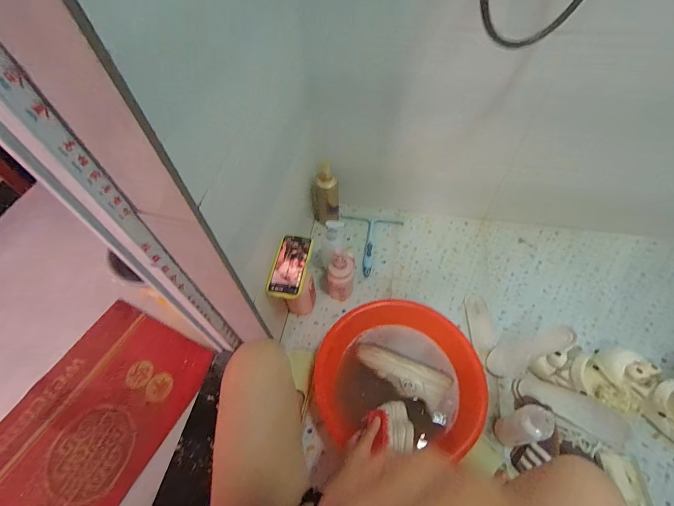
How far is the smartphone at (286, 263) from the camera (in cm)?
75.4
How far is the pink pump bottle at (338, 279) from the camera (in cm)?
89.6
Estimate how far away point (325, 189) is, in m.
0.99
